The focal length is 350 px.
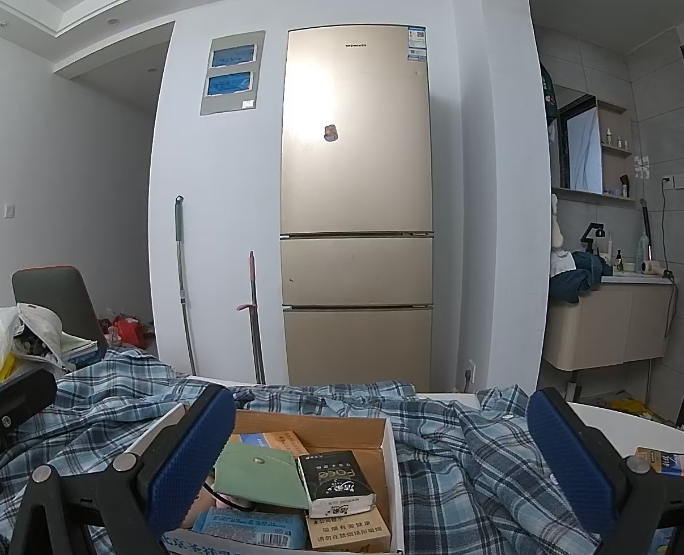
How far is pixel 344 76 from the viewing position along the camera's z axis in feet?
3.607

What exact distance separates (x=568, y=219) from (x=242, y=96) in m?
1.859

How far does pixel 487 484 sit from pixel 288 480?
0.167 m

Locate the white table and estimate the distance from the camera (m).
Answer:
(634, 422), 0.306 m

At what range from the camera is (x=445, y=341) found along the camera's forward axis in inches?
67.21

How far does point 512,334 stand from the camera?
1.237 meters

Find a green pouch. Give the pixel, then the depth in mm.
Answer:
[260,476], 235 mm

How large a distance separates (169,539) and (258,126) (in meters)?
1.780

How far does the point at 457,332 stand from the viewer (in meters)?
1.691

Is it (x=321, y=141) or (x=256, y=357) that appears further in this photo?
(x=256, y=357)

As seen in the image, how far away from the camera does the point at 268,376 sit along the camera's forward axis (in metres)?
1.771

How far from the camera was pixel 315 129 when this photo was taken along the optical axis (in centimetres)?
113.1

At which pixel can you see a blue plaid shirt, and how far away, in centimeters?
(464, 482), 26.0 centimeters

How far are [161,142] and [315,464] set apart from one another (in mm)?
1983

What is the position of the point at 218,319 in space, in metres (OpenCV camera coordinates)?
(-0.662, 0.216, 1.770)

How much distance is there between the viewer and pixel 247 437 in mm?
317

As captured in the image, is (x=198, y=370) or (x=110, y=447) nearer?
(x=110, y=447)

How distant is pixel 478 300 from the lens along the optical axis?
140.9 centimetres

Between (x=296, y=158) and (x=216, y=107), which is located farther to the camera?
(x=216, y=107)

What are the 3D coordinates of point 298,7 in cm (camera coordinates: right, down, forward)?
(-29.7, -154.5, 154.3)
